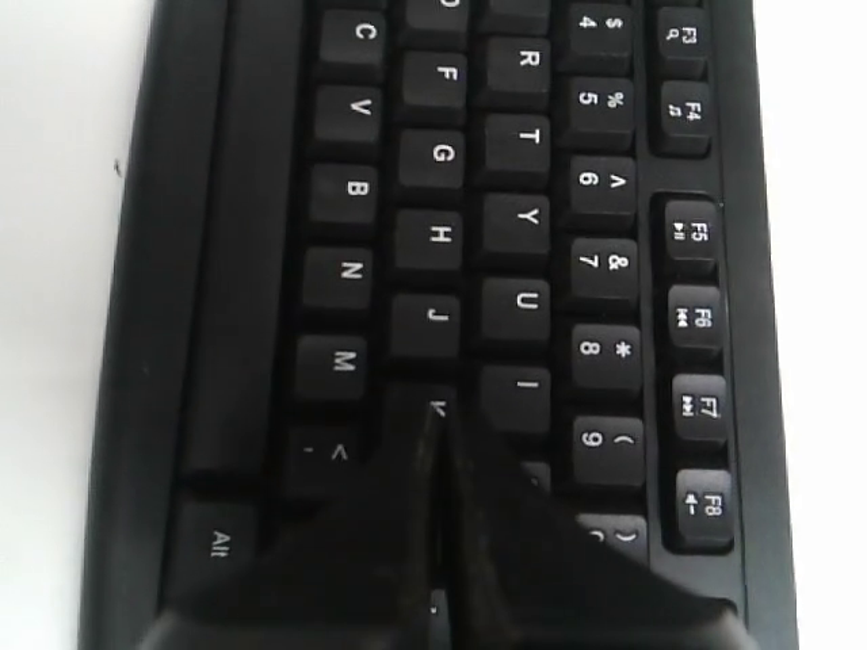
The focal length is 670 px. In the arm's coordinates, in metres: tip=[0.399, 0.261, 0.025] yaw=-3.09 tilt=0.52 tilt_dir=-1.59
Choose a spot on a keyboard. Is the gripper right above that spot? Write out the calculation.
Keyboard: pixel (492, 203)
Going straight down, the gripper lands at: (435, 476)
Error right in the picture: about 0.012 m
Error up in the picture: about 0.058 m
Picture right, in the arm's axes = (cos(yaw), sin(yaw)) = (cos(-3.09), sin(-3.09)) = (-0.999, -0.052)
Picture up, in the arm's axes = (-sin(yaw), cos(yaw)) = (0.052, -0.999)
Move = error right * picture right + error up * picture up = 0.012 * (-0.999, -0.052) + 0.058 * (0.052, -0.999) = (-0.009, -0.059) m
Goal = tip + move = (0.399, 0.261) + (-0.009, -0.059) = (0.390, 0.202) m
Distance to move = sqrt((-0.009)^2 + (-0.059)^2) = 0.060 m
Lined up (within 0.02 m)? 0.060 >= 0.02, so no
